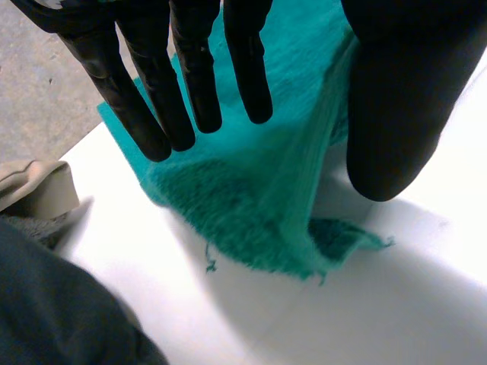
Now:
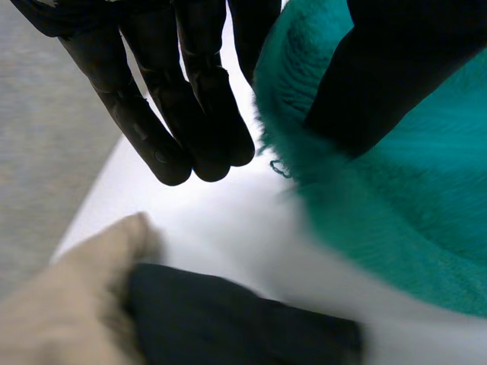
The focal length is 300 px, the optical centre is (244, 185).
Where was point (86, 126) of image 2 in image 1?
[87, 78]
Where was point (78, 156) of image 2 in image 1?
[69, 107]
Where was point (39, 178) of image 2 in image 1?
[16, 116]
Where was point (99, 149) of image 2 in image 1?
[94, 107]
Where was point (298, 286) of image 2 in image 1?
[198, 329]
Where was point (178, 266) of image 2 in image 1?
[82, 247]
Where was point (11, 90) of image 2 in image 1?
[14, 12]
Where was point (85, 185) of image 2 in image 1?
[67, 140]
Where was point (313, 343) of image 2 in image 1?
out of view
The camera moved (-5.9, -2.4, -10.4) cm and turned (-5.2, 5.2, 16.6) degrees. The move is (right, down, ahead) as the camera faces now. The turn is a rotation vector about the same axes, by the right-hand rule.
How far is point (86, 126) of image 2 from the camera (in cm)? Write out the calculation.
In image 1: (87, 78)
Lens distortion: small
Corrected for the turn = (87, 78) rotated by (5.2, -5.2, -16.6) degrees = (14, 98)
Shift in x = 14 - 86 = -72 px
Pixels from centre = 14 - 244 = -230 px
Depth = (focal length · move right - pixels from centre · move ahead) / shift = (300 · (-5.9) - (-230) · (-10.4)) / (-72) = (-1770 - 2392) / (-72) = -4162 / (-72) = 57.8 cm
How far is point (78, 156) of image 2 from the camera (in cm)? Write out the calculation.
In image 1: (69, 107)
Lens distortion: small
Corrected for the turn = (69, 107) rotated by (5.2, -5.2, -16.6) degrees = (6, 134)
Shift in x = 6 - 78 = -72 px
Pixels from centre = 6 - 244 = -238 px
Depth = (focal length · move right - pixels from centre · move ahead) / shift = (300 · (-5.9) - (-238) · (-10.4)) / (-72) = (-1770 - 2475.2) / (-72) = -4245.2 / (-72) = 59.0 cm
